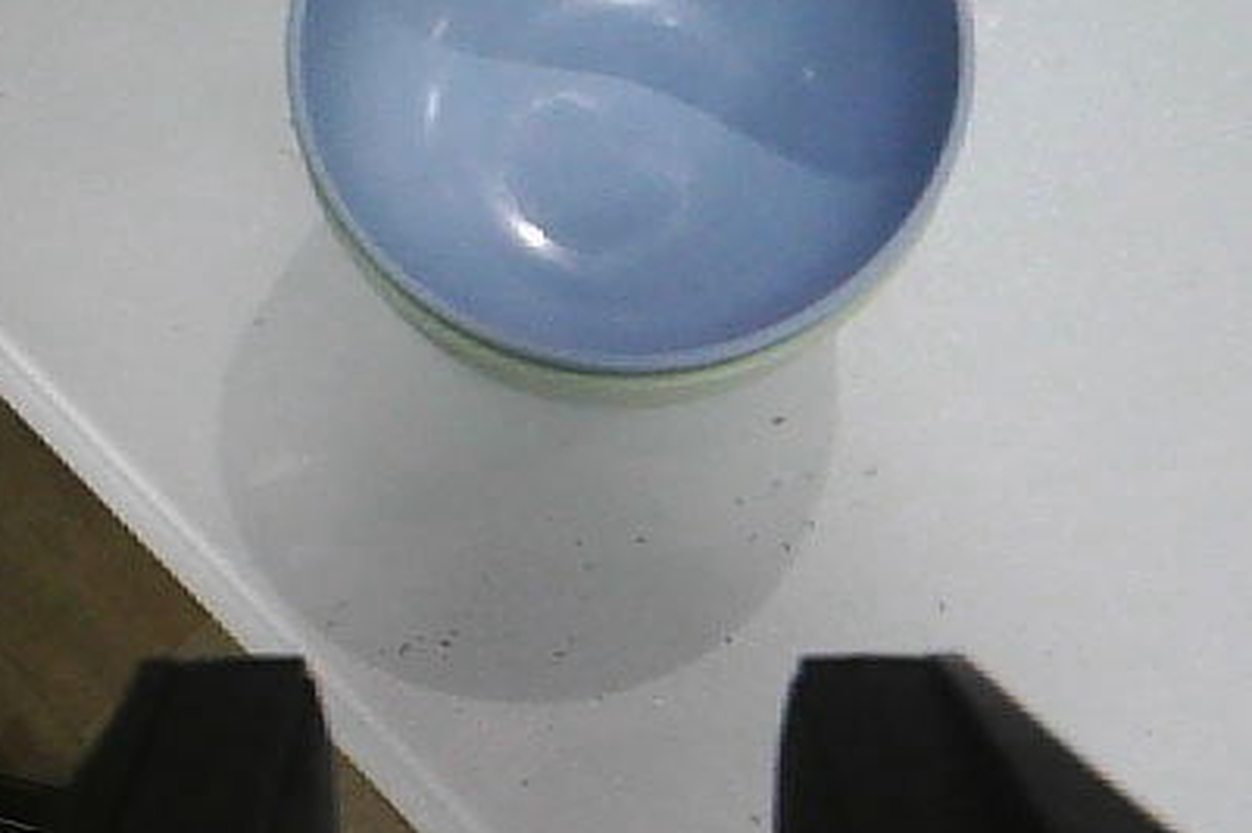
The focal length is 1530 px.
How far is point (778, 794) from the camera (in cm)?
11.3
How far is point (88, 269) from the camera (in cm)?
36.8
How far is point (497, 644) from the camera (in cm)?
33.2
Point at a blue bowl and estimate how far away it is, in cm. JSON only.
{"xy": [629, 29], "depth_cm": 36.2}
